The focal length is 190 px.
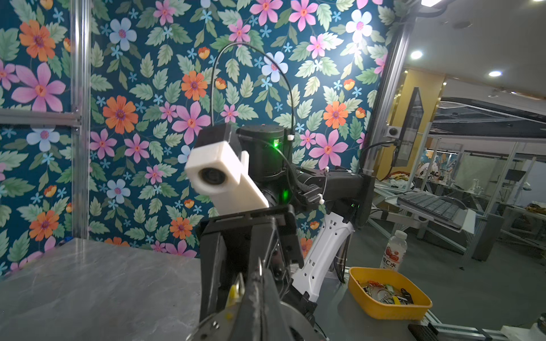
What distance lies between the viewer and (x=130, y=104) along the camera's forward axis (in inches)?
26.28

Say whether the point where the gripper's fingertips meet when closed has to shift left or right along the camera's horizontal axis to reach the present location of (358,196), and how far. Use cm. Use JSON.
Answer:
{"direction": "right", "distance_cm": 22.9}

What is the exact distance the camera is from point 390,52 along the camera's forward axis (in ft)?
2.124

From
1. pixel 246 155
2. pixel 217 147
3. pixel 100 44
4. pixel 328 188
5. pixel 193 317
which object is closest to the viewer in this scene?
pixel 217 147

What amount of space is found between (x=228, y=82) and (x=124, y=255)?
0.659m

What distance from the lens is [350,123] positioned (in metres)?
0.695

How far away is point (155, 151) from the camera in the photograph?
2.300 ft

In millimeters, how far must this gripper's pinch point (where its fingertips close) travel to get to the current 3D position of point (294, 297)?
423

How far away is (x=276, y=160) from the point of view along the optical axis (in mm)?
249

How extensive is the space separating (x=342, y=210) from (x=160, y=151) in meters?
0.635

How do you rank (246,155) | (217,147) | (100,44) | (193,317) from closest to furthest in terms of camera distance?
(217,147) → (246,155) → (193,317) → (100,44)

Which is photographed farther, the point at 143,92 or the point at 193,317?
the point at 143,92

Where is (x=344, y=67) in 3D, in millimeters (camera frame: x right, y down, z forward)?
(286, -341, 658)

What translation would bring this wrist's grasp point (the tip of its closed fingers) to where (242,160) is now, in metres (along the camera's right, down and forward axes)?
(-0.017, -0.061, 0.081)

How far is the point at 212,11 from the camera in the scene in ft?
2.022

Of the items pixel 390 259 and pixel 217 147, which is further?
pixel 390 259

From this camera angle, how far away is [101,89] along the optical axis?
0.656 meters

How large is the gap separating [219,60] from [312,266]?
649 mm

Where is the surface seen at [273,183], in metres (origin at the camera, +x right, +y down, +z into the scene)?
(0.017, 0.014, 0.271)

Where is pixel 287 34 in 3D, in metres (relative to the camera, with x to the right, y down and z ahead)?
(0.086, -0.429, 0.632)

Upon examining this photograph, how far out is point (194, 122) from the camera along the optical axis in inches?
26.93

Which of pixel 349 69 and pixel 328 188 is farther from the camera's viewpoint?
pixel 349 69

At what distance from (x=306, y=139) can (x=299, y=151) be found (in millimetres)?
49

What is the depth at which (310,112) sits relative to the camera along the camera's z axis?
68.4 cm

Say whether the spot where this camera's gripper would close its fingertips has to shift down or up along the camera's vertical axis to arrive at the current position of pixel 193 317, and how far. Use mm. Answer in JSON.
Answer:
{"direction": "down", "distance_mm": 305}

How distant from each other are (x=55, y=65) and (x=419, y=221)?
50.49 inches

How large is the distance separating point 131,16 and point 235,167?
0.768m
